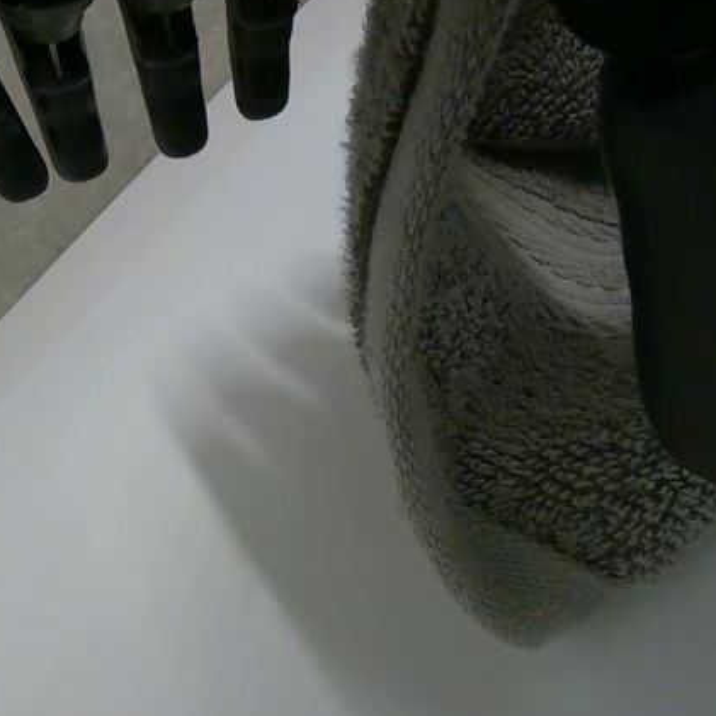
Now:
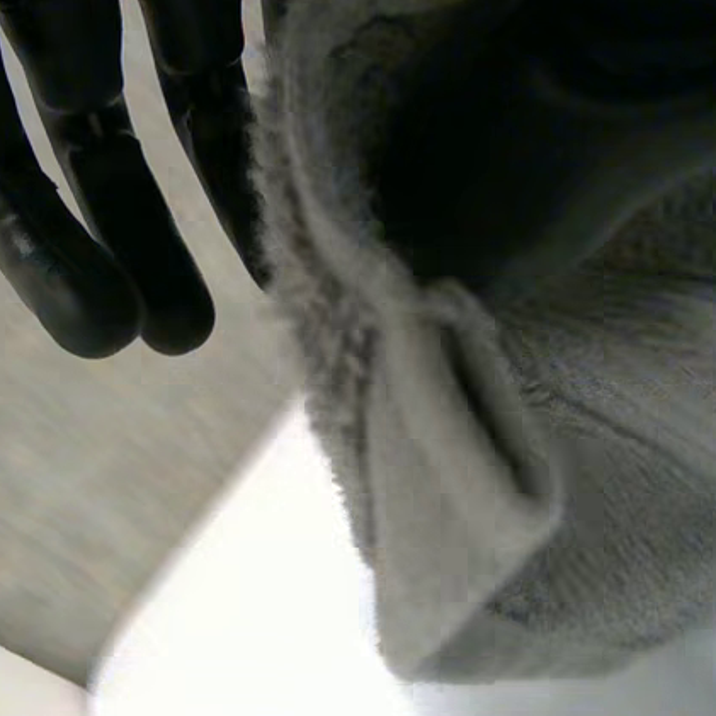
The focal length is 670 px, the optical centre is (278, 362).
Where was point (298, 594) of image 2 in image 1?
[105, 331]
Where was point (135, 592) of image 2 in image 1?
out of view
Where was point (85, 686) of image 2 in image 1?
out of view
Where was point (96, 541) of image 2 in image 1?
out of view
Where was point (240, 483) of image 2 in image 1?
[76, 249]
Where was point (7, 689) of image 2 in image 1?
out of view
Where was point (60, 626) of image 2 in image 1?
out of view
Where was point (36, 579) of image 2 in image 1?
out of view
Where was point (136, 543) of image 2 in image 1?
out of view
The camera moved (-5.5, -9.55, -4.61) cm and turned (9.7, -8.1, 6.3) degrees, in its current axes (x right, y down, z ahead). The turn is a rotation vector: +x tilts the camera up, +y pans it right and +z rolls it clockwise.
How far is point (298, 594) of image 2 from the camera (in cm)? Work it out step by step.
Match in image 1: (105, 331)
Lens distortion: small
With the camera's turn undone = (105, 331) rotated by (-9.7, 8.1, -6.3) degrees = (206, 458)
Shift in y = 458 − 594 = -136 px
Pixels from centre = 458 − 362 = 96 px
Depth = (focal length × move down − pixels from centre × move ahead) ÷ shift = (670 × (-9.55) − 96 × (-4.61)) ÷ (-136) = (-6398.5 − (-442.56)) ÷ (-136) = -5955.94 ÷ (-136) = 43.8 cm
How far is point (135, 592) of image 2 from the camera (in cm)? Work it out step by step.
Match in image 1: out of view, so can't triangulate
Depth ≈ 62.8 cm
